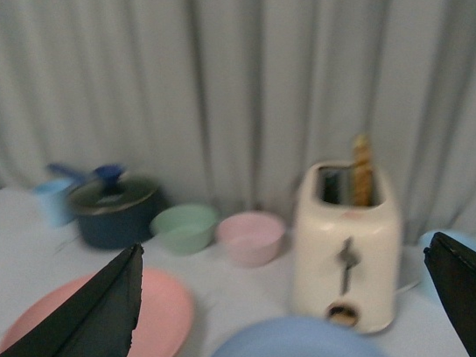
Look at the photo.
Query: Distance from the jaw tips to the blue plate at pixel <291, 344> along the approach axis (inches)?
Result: 7.3 inches.
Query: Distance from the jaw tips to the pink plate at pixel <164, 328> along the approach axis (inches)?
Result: 8.7 inches.
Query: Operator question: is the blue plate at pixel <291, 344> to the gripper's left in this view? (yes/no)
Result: No.
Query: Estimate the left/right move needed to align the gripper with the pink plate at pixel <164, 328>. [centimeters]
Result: Maybe 11.6 centimeters left.
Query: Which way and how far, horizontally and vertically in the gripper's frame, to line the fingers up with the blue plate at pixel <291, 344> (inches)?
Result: Move 2.1 inches right and 13.2 inches down.
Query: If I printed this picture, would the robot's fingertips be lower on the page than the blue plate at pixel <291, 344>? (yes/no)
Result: No.
